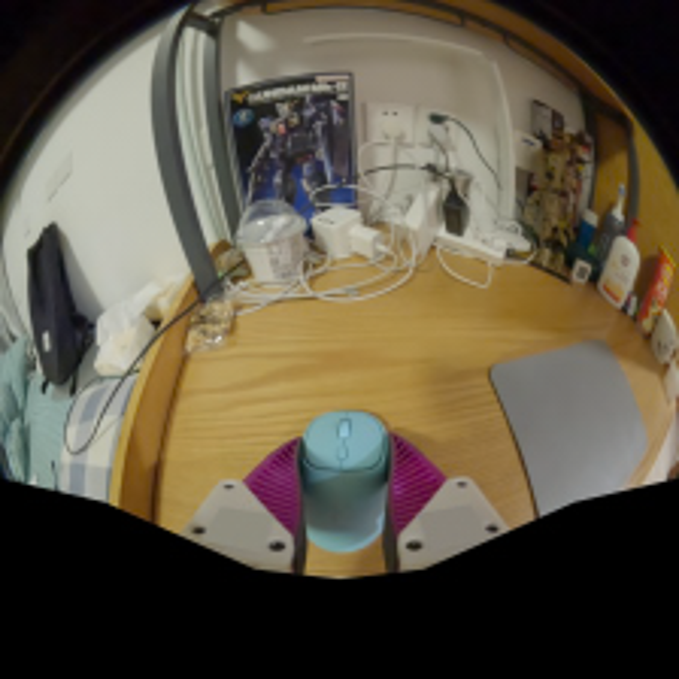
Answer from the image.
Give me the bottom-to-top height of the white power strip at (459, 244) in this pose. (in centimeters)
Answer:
roughly 2.9 cm
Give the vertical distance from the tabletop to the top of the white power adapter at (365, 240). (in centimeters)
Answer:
roughly 4.7 cm
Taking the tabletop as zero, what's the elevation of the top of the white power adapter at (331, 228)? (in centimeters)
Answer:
roughly 6.5 cm
